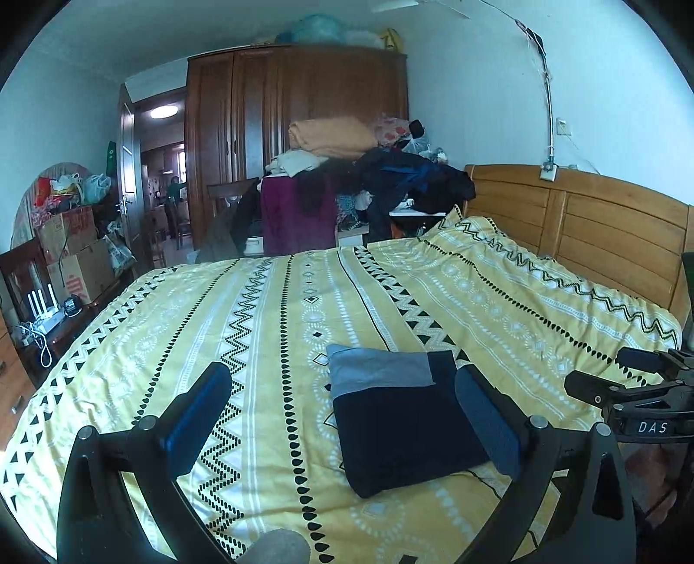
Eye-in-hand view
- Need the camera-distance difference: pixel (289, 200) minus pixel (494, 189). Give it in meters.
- 0.30m.
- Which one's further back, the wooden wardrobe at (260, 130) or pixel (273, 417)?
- The wooden wardrobe at (260, 130).
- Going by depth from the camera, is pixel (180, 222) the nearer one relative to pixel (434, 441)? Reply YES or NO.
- NO.
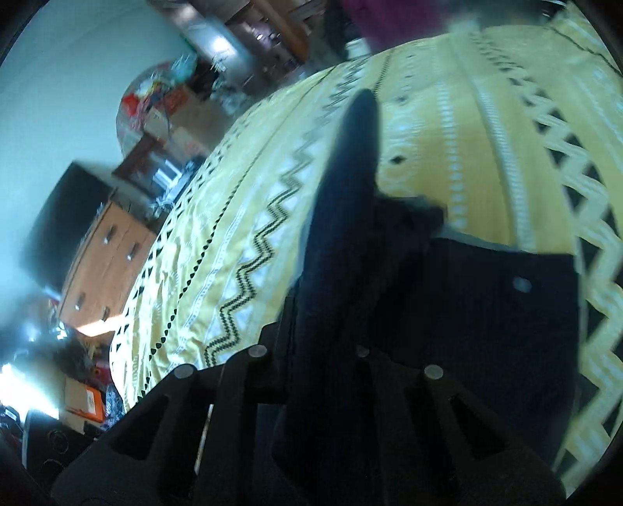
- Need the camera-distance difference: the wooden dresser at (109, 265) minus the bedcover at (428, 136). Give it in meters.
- 0.63m.
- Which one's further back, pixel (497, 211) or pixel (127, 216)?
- Pixel (127, 216).
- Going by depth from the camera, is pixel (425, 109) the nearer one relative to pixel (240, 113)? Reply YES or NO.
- YES.
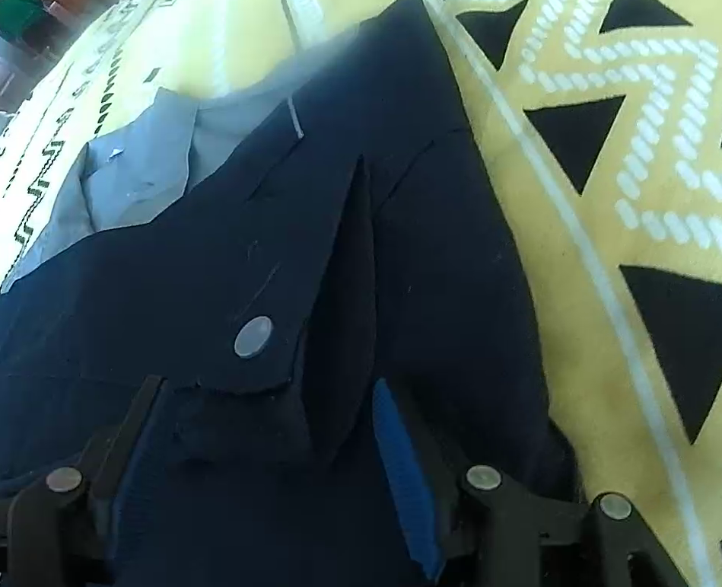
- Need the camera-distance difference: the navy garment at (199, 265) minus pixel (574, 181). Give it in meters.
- 0.06m.
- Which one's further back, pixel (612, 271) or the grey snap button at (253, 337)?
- The grey snap button at (253, 337).
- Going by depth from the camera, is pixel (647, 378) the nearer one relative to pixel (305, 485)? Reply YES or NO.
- YES.
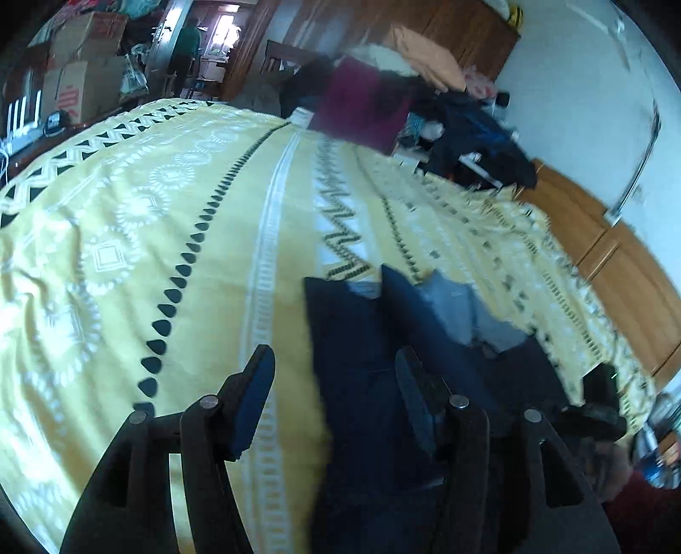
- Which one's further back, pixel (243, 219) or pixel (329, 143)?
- Pixel (329, 143).
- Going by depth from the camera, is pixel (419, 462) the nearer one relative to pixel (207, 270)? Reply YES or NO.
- YES.
